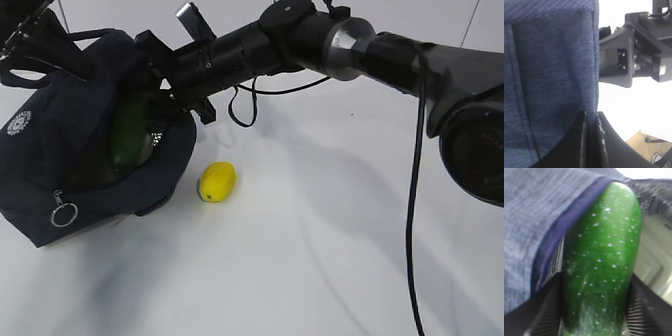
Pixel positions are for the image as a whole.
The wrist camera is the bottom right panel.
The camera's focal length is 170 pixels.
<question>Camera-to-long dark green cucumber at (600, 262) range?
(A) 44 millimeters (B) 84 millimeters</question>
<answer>(B) 84 millimeters</answer>
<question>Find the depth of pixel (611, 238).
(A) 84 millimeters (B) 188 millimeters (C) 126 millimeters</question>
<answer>(A) 84 millimeters</answer>
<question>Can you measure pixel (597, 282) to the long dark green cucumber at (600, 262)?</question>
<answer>10 millimeters</answer>
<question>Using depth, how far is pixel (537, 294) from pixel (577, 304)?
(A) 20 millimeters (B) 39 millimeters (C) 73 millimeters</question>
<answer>(A) 20 millimeters</answer>
